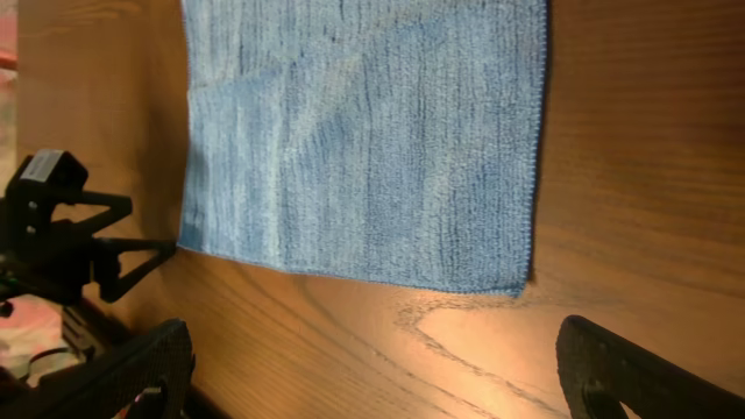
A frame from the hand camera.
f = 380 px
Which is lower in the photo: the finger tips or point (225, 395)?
point (225, 395)
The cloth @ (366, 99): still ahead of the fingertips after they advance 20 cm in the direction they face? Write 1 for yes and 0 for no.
0
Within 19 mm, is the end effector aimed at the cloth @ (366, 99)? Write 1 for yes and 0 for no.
0
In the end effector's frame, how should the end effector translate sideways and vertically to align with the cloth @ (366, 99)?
0.3 cm left, 3.5 cm up
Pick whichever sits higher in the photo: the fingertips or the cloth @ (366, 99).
the cloth @ (366, 99)
